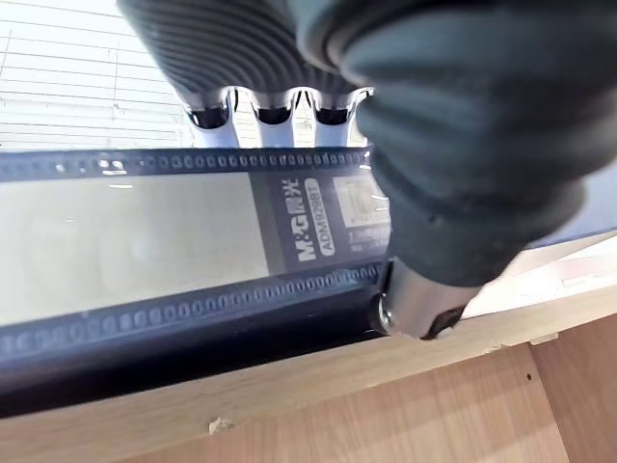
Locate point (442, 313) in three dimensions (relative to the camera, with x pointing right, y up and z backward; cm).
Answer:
(3.3, -1.9, -7.6)

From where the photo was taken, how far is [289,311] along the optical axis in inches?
3.08

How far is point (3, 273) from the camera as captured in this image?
0.062 metres

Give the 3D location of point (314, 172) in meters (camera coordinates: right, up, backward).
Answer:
(-0.001, 0.022, -0.096)

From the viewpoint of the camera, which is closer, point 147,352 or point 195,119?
point 147,352

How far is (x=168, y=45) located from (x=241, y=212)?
0.041 m

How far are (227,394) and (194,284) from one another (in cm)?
4.3

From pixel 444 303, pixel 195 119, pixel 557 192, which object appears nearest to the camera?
pixel 557 192

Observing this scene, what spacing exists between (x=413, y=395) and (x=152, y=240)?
1.029 feet

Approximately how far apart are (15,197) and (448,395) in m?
0.372

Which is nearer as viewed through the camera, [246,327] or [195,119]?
[246,327]

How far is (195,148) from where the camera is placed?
83 millimetres

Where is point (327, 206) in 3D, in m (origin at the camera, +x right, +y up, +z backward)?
(0.003, 0.010, -0.093)

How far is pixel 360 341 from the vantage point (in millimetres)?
100

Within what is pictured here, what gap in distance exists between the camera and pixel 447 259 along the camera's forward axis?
6.3 centimetres

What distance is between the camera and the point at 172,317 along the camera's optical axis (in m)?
0.068

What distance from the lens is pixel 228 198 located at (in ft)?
0.271

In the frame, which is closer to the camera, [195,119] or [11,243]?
[11,243]

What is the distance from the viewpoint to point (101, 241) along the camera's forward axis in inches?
2.82

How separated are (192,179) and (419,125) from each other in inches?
2.33

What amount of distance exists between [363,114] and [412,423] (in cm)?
32.5

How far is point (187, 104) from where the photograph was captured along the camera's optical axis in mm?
92

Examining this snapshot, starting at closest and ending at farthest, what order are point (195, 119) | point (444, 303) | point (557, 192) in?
point (557, 192)
point (444, 303)
point (195, 119)
